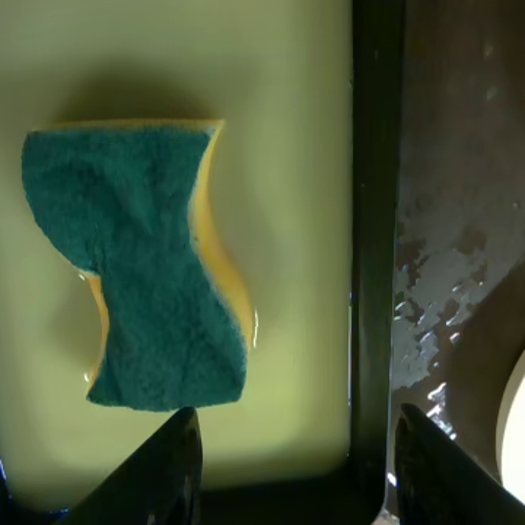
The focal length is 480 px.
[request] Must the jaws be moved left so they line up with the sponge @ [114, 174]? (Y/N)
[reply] Y.
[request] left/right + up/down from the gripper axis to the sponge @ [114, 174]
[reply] You'd move 6.5 cm left and 2.8 cm up.
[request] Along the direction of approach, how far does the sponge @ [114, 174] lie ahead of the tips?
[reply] About 9.1 cm along the axis.
